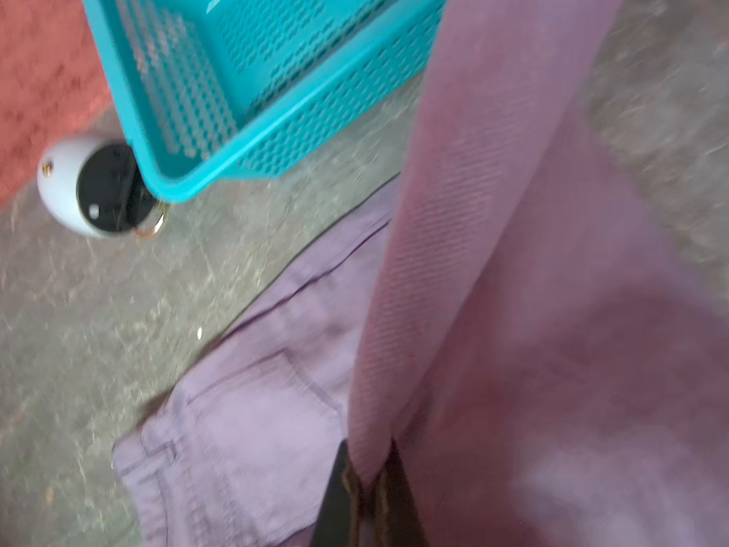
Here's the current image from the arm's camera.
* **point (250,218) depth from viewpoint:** 13.3 in.
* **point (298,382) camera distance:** 12.2 in.
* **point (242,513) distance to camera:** 12.7 in.
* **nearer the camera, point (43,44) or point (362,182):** Point (362,182).
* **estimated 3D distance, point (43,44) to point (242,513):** 18.4 in.
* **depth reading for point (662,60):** 9.1 in.
